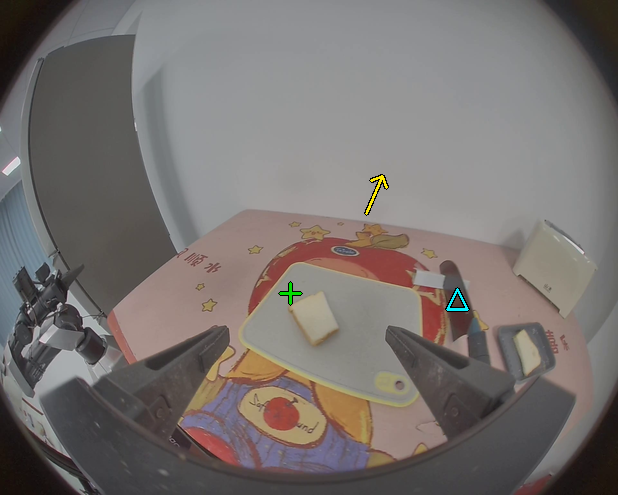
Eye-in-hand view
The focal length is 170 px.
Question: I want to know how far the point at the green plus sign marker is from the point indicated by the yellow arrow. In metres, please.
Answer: 0.396

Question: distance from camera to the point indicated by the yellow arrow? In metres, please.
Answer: 0.427

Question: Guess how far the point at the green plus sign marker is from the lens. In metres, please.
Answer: 0.291

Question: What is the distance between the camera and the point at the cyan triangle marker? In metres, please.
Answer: 0.198

